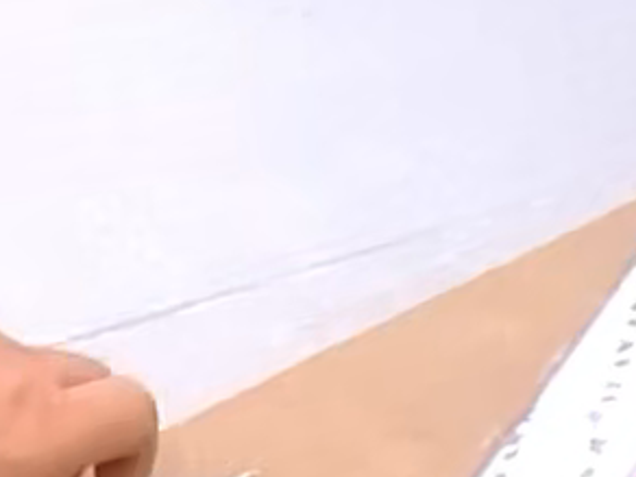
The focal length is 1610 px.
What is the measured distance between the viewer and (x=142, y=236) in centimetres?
64.6

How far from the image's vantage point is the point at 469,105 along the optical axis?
0.672m

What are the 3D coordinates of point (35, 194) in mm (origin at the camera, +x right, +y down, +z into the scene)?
(-116, -18, 655)

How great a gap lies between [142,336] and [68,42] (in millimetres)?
147

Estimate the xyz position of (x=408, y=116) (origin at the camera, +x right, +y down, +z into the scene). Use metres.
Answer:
(0.038, -0.051, 0.671)

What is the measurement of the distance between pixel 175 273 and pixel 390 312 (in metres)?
0.087

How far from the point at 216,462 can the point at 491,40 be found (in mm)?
224

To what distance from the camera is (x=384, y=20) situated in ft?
2.279

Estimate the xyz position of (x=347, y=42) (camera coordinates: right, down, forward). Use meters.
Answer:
(0.013, -0.084, 0.692)

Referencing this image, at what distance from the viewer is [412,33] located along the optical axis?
69.1 centimetres

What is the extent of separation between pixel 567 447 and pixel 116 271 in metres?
0.188

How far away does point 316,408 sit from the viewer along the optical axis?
1.972 ft

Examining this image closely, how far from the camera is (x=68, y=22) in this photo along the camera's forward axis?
69.7 cm

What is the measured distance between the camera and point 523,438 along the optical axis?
58.7 centimetres

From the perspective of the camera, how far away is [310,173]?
0.663 meters

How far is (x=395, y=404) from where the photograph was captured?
600 millimetres

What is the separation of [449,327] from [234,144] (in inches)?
4.93

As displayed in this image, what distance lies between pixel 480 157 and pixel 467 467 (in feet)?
0.448
